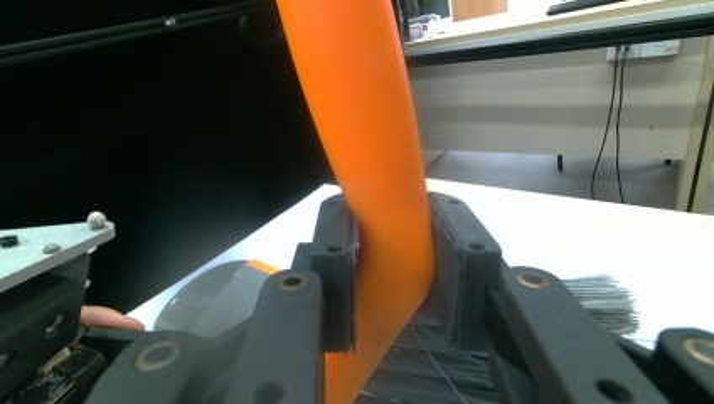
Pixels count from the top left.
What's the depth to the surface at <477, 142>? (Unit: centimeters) 154.7 centimeters
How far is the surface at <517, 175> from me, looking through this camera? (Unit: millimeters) 1726 millimeters
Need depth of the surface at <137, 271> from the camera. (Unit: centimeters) 112.6 centimeters
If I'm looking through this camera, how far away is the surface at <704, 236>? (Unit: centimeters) 34.3 centimeters
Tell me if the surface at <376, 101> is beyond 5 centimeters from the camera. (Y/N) Y
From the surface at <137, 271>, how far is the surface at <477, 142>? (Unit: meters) 1.347 meters
